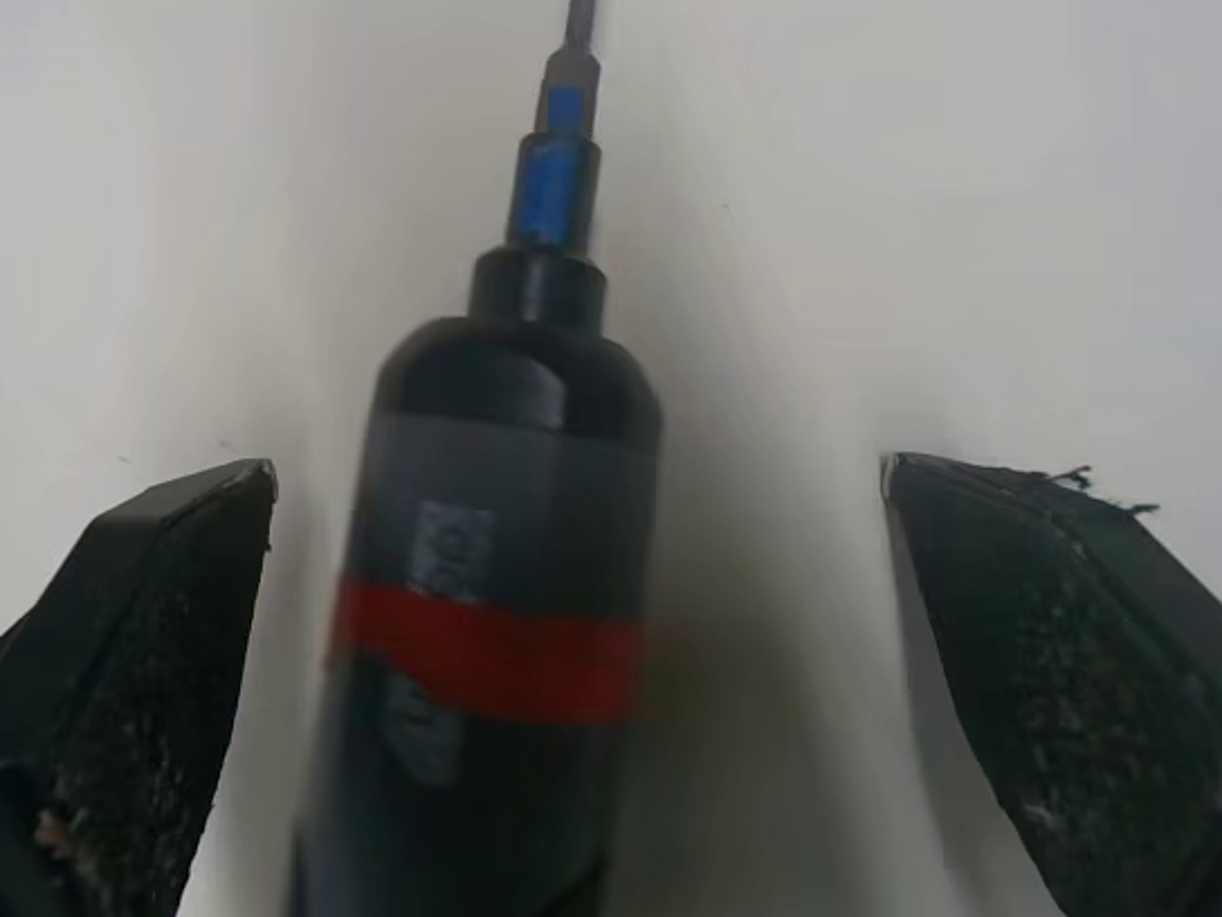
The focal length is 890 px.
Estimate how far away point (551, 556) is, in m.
0.085
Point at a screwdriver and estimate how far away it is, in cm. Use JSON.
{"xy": [484, 655], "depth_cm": 8.0}
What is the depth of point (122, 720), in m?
0.064
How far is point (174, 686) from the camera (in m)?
0.074
